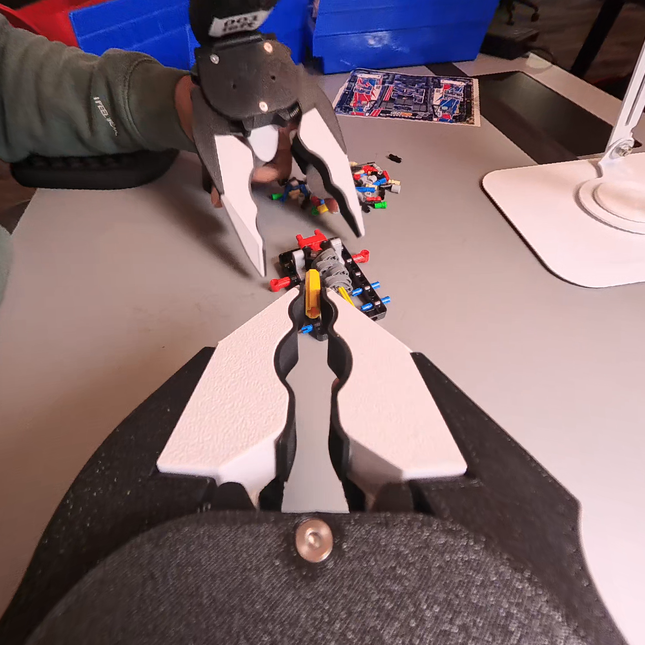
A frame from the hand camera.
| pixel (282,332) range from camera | 102 mm. |
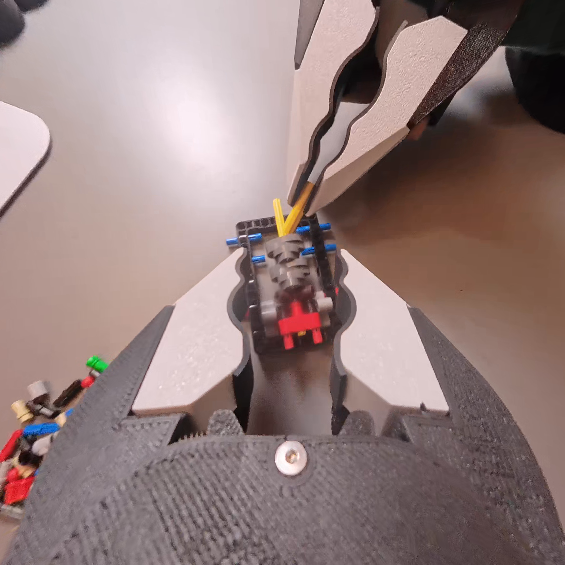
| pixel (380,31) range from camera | 133 mm. |
